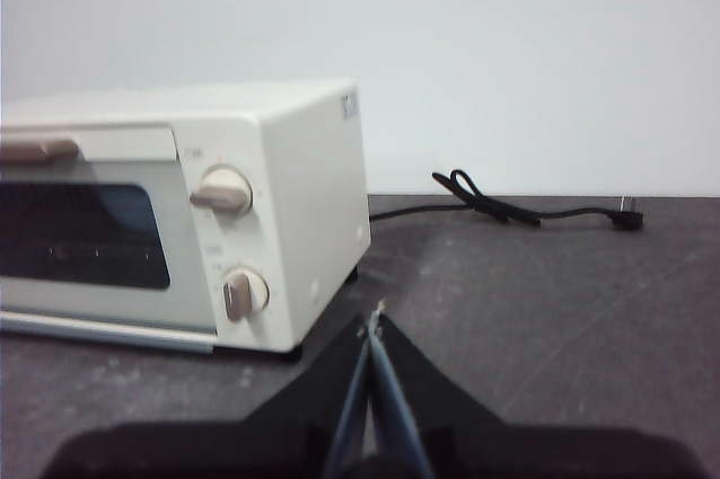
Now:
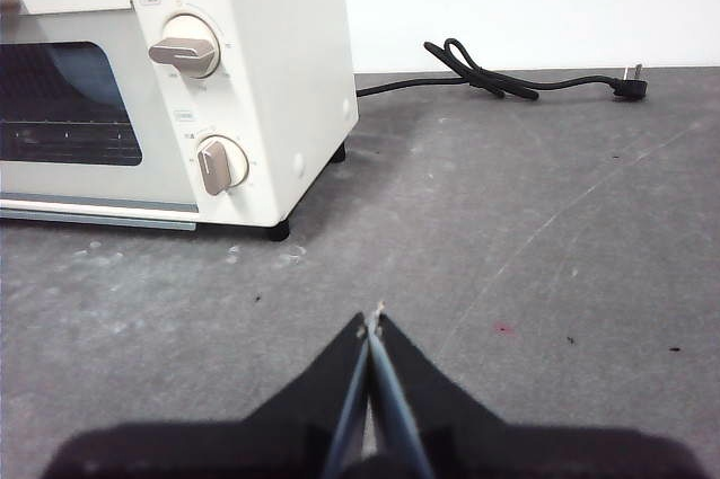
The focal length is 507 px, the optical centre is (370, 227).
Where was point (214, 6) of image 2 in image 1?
[250, 160]
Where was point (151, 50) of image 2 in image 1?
[192, 198]
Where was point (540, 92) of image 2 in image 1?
[541, 220]
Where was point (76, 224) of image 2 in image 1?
[97, 342]
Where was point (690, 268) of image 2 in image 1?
[693, 407]
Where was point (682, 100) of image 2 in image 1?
[677, 231]
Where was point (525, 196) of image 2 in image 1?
[530, 325]
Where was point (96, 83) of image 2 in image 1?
[135, 217]
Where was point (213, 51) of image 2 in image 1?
[246, 198]
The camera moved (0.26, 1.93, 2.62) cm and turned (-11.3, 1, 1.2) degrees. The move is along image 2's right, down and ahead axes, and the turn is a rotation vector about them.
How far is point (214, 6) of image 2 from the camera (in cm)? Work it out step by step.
Match in image 1: (250, 160)
Lens distortion: small
With the camera's turn undone = (250, 160) rotated by (11.3, -1, -1.2) degrees = (232, 56)
Shift in y = 56 - 6 = 50 px
Pixels from centre = 56 - 227 = -171 px
Depth = (focal length × move down - pixels from centre × move ahead) / shift = (507 × 1.93 - (-171) × 2.62) / 50 = (978.51 - (-448.02)) / 50 = 1426.53 / 50 = 28.5 cm
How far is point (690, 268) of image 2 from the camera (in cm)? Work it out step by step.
Match in image 1: (693, 407)
Lens distortion: small
With the camera's turn undone = (693, 407) rotated by (11.3, -1, -1.2) degrees = (669, 293)
Shift in y = 293 - 268 = 25 px
Pixels from centre = 293 - 227 = 66 px
Depth = (focal length × move down - pixels from centre × move ahead) / shift = (507 × 1.93 - 66 × 2.62) / 25 = (978.51 - 172.92) / 25 = 805.59 / 25 = 32.2 cm
